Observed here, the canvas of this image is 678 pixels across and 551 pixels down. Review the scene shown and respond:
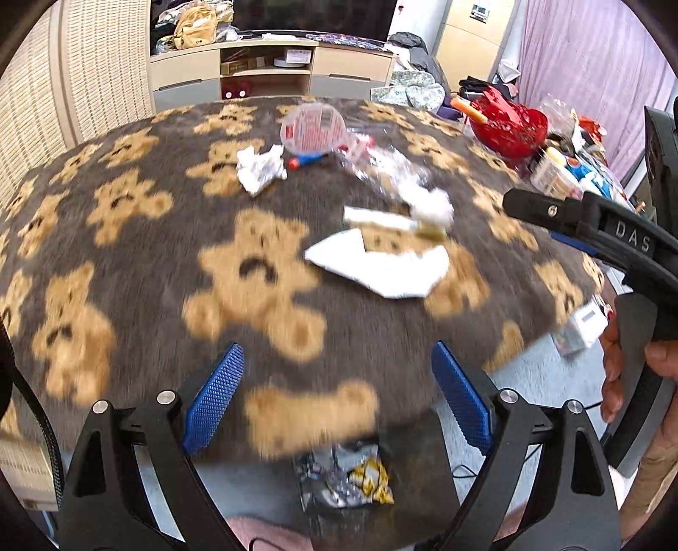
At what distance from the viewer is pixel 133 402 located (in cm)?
11.1

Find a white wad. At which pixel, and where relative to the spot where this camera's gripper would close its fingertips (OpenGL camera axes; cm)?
[430,204], offset (8.5, 9.9, -9.6)

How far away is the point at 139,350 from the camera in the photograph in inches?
5.21

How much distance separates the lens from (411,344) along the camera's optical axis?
6.81 inches

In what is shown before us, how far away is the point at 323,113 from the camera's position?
0.750 feet

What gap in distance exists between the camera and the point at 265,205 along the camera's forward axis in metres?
0.23

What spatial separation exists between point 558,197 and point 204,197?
608 millimetres

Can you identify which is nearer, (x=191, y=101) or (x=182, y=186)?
(x=182, y=186)

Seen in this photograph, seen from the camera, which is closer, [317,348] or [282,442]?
[282,442]

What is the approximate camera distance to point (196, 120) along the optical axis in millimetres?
332

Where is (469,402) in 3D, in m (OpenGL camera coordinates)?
(0.045, -0.044, -0.074)

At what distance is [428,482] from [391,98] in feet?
5.68

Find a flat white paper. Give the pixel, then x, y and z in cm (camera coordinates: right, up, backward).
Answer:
(382, 265), at (3.1, 0.6, -19.1)

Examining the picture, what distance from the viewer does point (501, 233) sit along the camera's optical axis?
0.894ft

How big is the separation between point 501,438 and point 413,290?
0.448 feet

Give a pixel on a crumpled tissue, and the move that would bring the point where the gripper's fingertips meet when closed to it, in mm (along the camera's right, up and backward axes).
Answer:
(259,168), offset (-72, 129, -86)

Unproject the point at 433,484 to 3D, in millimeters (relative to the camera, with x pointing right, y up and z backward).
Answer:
(135, -304, -266)

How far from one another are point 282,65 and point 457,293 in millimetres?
1567

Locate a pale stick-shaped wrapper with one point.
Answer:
[382,218]

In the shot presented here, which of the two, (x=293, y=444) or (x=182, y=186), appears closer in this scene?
(x=293, y=444)

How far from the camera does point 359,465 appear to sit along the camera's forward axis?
375mm

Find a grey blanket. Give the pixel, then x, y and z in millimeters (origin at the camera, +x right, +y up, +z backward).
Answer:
[140, 263], at (-164, 8, -170)

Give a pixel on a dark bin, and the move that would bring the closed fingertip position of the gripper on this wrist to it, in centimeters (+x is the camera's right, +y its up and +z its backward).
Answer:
(420, 488), offset (12.9, -30.9, -16.7)
